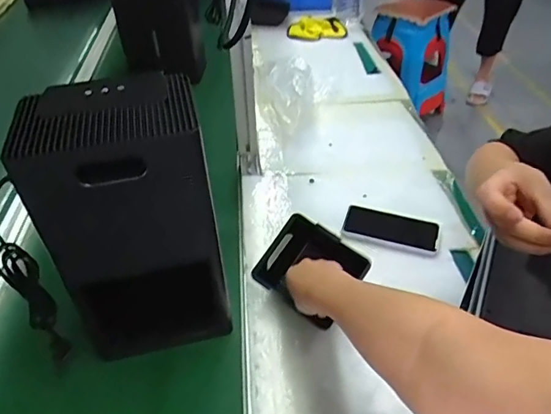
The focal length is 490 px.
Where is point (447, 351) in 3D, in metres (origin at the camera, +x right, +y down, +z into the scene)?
(0.112, 0.094, 0.316)

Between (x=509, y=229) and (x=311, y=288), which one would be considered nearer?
(x=509, y=229)

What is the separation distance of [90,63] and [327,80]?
685 millimetres

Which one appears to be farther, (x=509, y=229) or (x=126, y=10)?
(x=126, y=10)

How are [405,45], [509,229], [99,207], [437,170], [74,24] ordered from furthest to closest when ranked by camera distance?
[405,45] > [74,24] > [437,170] > [99,207] > [509,229]

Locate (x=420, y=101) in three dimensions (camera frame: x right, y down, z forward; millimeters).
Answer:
(729, -531, 2443)

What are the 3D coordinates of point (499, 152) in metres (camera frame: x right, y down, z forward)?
(0.303, -0.073, 0.658)

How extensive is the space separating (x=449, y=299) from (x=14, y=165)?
0.629 metres

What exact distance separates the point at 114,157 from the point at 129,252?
12.2cm

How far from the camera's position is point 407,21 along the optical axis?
2114 millimetres

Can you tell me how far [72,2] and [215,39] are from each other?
0.871m

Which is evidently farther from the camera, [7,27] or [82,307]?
[7,27]

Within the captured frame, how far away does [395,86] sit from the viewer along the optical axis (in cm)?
125.9

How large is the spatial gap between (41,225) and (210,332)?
28.9 centimetres

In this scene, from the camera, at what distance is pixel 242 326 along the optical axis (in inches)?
28.22

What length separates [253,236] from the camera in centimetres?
83.9

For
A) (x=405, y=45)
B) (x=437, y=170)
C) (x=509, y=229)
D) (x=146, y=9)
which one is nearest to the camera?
(x=509, y=229)

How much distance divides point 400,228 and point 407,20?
1516 mm

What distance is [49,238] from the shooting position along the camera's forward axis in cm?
52.6

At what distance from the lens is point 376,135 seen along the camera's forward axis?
1.019 meters

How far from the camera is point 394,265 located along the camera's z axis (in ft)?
2.597

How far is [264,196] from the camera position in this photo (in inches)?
37.77

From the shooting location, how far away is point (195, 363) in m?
0.683
